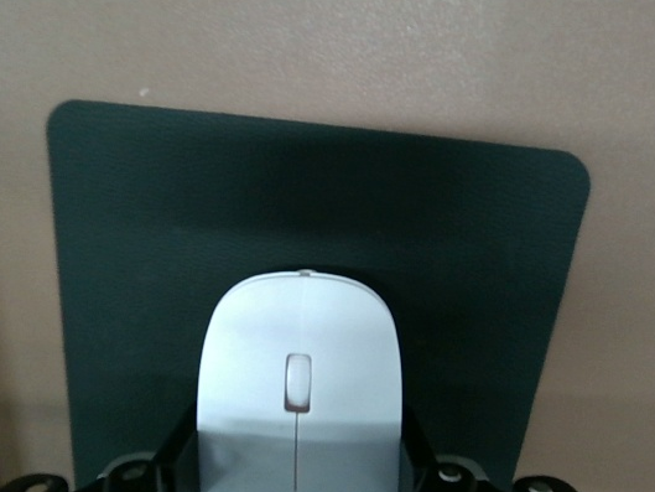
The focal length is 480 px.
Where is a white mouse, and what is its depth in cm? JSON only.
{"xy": [299, 366], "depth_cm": 14.1}
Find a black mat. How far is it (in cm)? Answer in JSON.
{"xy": [118, 254], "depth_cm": 15.5}
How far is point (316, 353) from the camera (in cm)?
14.1
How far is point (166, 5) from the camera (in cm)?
13.2
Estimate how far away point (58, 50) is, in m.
0.138
